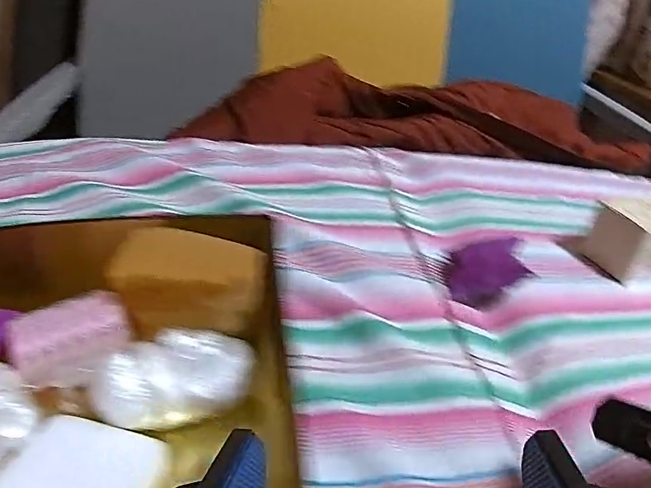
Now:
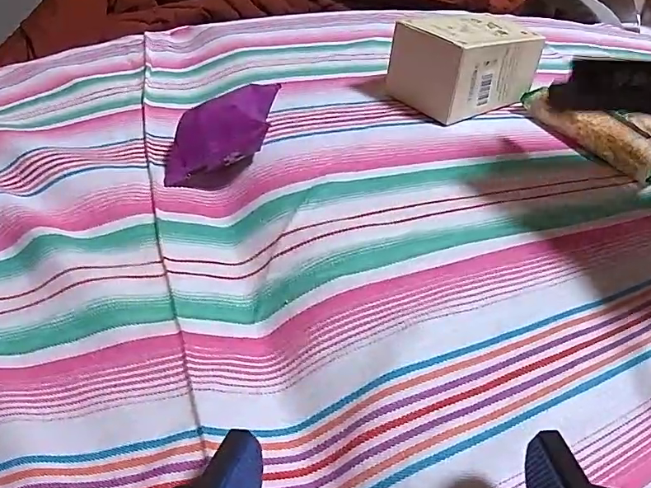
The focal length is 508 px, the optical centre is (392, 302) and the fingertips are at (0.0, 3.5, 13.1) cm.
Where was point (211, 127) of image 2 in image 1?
[489, 265]
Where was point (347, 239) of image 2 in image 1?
[585, 360]
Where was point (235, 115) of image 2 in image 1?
[509, 261]
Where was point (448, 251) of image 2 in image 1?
[645, 376]
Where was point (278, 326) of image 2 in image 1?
[552, 414]
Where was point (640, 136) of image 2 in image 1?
out of view
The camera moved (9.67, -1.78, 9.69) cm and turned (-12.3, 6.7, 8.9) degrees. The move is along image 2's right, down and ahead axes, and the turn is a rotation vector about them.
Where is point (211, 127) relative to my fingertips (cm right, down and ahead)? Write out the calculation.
Same point in image 1: (489, 265)
Lens distortion: too large to triangulate
Depth ≈ 20.8 cm
Right of the camera ≈ -8.1 cm
Down from the camera ≈ -7.8 cm
Offset = (right, down, depth) - fingertips = (-8.1, -7.8, 20.8) - (0.0, 3.5, 13.1) = (-8.1, -11.3, 7.7) cm
Would the fingertips close on that exact spot? no
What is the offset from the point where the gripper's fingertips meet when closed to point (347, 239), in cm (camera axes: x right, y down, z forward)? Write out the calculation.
Same point in image 1: (585, 360)
Lens distortion: too large to triangulate
Depth ≈ 19.7 cm
Right of the camera = (x - centre x) * depth / focal length = (347 - 392) * 19.7 / 508 = -1.7 cm
Down from the camera = (y - centre y) * depth / focal length = (239 - 302) * 19.7 / 508 = -2.4 cm
Offset = (right, down, depth) - fingertips = (-1.7, -2.4, 19.7) - (0.0, 3.5, 13.1) = (-1.7, -5.9, 6.6) cm
Would the fingertips close on that exact spot? no
